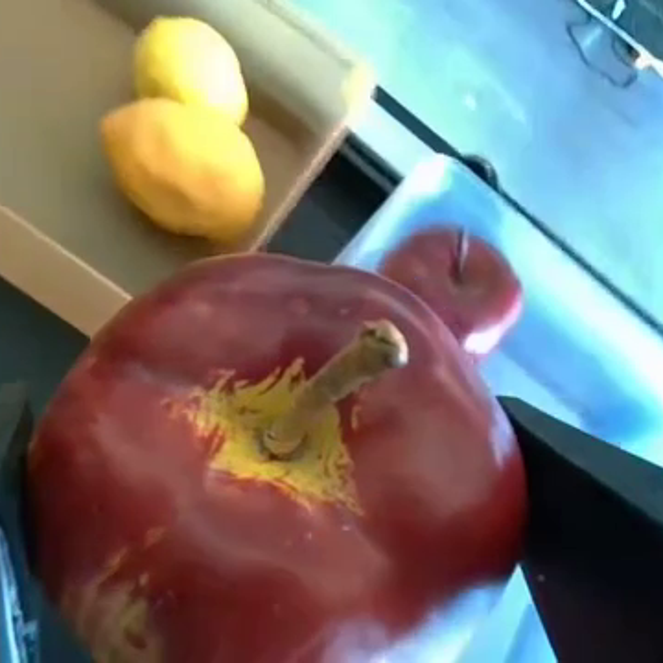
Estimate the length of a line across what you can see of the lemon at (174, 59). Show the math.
True size: about 5.3 cm
Edge pixels: (137, 49), (241, 78)
Apparent size = sqrt((241 - 137)^2 + (78 - 49)^2) = 108 px
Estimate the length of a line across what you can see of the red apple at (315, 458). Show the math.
True size: about 6.6 cm
Edge pixels: (28, 458), (520, 458)
Apparent size = 520 - 28 = 492 px
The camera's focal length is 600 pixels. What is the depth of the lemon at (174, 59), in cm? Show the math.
Distance = focal length * true size / apparent size = 600 * 5.3 / 108 = 29.4 cm
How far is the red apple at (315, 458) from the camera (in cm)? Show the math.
Distance = focal length * true size / apparent size = 600 * 6.6 / 492 = 8.0 cm
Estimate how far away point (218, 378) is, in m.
0.08
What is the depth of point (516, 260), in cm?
30.2
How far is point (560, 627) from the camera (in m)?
0.08
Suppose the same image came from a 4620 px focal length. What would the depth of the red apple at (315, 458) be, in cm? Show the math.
Distance = focal length * true size / apparent size = 4620 * 6.6 / 492 = 62.0 cm
